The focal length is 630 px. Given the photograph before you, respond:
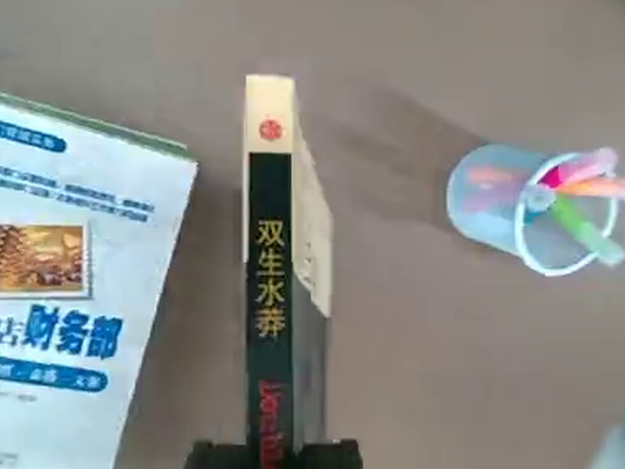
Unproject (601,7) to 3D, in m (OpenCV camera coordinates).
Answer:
(0.241, -0.189, 0.532)

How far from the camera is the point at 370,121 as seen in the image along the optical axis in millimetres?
483

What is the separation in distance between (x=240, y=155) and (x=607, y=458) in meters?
0.662

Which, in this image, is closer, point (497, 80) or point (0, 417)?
point (0, 417)

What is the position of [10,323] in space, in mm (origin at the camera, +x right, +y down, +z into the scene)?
(-184, 54, 381)

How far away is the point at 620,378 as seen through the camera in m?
0.659

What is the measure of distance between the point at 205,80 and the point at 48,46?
0.099m

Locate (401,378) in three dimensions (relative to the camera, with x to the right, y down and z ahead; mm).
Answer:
(79, 129, 555)

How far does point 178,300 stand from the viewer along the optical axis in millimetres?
463

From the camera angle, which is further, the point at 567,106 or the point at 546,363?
the point at 546,363

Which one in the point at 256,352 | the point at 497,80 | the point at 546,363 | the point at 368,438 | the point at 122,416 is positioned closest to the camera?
the point at 256,352

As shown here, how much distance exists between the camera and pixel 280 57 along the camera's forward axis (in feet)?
1.466

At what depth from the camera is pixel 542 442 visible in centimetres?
64.1

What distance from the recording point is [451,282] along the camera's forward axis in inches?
21.55

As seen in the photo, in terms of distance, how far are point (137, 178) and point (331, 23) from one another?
179 mm

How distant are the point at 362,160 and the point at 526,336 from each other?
251mm

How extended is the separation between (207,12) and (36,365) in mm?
253

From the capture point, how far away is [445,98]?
19.73 inches

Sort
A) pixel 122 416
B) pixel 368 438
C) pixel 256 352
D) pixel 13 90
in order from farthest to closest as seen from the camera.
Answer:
pixel 368 438 → pixel 122 416 → pixel 13 90 → pixel 256 352

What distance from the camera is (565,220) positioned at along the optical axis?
1.532ft

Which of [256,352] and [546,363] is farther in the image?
[546,363]

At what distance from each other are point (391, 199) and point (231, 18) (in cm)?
18.1

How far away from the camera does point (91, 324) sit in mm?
399
